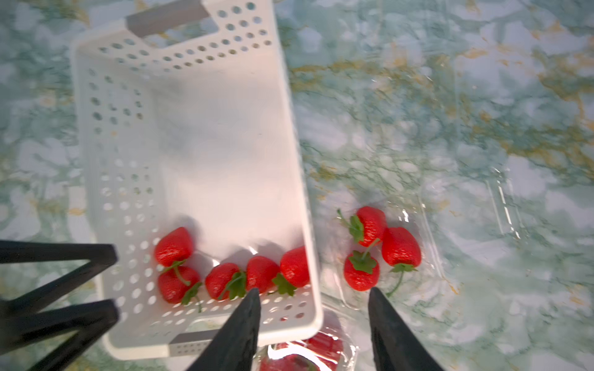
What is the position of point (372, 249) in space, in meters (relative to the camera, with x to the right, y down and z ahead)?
(0.076, 0.073, 0.240)

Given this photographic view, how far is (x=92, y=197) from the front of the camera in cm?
21.4

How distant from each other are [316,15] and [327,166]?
0.182 meters

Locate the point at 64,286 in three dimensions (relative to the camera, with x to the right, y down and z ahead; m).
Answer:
(-0.172, 0.069, 0.147)

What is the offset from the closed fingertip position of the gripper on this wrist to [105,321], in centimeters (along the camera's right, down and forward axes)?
(-11.8, 2.5, 2.5)

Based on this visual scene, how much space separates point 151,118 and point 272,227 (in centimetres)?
21.5

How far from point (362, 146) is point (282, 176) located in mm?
104

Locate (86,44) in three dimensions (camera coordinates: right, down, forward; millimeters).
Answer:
(-232, -135, 217)

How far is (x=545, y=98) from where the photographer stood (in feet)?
0.771

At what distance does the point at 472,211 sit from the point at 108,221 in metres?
0.407

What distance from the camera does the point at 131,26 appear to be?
0.692 feet

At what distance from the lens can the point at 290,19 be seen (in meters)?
0.268

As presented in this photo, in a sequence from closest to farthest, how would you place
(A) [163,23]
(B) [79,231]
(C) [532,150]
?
(A) [163,23], (C) [532,150], (B) [79,231]

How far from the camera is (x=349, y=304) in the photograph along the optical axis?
0.247m

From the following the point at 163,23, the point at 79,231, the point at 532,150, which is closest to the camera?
the point at 163,23

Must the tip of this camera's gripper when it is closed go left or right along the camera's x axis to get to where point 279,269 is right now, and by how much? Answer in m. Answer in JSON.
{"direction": "left", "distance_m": 0.033}

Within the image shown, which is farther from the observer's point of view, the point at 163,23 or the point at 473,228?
the point at 473,228

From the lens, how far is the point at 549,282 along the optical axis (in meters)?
0.228

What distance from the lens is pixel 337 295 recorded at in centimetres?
24.9

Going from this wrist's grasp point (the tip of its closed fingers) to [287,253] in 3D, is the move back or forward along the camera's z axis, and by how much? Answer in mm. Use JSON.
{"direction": "forward", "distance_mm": 142}

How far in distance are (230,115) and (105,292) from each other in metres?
0.223

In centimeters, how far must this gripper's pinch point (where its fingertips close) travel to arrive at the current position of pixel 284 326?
10.5

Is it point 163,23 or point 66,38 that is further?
point 66,38

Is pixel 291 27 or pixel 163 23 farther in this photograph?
pixel 291 27

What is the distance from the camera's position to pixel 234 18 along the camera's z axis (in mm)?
221

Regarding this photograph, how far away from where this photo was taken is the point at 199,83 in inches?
10.88

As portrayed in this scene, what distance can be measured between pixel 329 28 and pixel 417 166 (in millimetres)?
194
